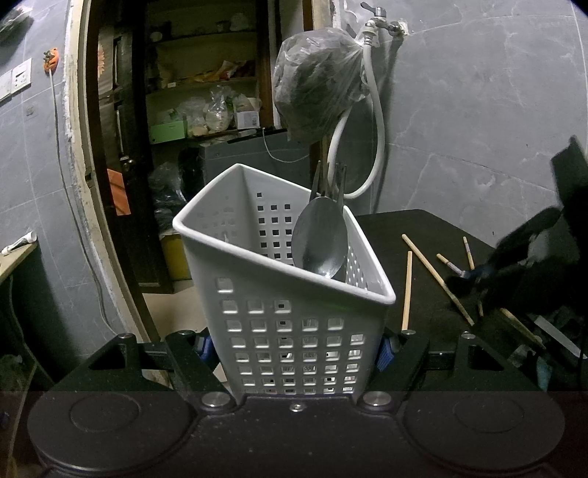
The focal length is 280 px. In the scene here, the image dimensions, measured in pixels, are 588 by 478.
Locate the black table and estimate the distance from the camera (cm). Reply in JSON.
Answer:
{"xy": [404, 228], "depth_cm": 50.6}

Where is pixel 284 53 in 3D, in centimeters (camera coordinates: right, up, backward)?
(-2.6, 43.4, -47.7)

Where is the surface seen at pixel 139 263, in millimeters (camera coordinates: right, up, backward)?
(-956, -58, -1479)

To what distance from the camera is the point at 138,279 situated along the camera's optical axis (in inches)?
59.81

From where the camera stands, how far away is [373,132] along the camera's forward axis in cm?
66.3

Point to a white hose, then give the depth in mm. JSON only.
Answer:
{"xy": [380, 128], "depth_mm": 622}

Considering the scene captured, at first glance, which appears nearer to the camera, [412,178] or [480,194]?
[480,194]

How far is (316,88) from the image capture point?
50.3cm

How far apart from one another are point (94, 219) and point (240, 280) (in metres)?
0.77

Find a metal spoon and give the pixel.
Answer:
(320, 243)

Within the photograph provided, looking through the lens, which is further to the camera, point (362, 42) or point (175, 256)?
point (175, 256)

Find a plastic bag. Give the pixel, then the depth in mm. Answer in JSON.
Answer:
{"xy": [316, 81], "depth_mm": 486}

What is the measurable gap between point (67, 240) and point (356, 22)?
979 millimetres

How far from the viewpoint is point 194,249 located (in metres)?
0.09

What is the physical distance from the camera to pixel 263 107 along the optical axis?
168.8 cm

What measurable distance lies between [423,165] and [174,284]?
5.213 ft

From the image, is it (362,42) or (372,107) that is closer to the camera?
(362,42)

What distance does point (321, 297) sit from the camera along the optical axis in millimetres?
90

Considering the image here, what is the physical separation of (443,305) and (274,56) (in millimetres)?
1845

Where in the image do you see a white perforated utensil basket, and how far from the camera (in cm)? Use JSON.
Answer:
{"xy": [287, 331], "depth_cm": 9.9}

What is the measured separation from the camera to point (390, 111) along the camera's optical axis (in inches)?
24.83

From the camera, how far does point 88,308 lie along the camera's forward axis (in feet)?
2.27
